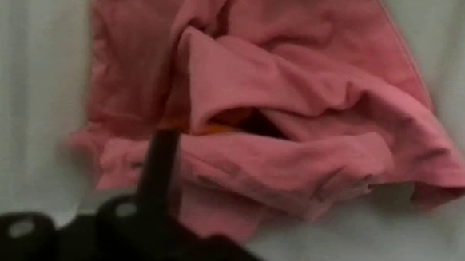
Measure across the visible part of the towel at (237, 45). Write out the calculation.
Actual span: about 19.8 cm
Opposite edges: (91, 21), (419, 75)
Span in pixels = sqrt((419 - 91)^2 + (75 - 21)^2) = 332 px
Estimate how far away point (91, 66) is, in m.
0.369
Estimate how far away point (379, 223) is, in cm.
34.9
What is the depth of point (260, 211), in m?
0.303
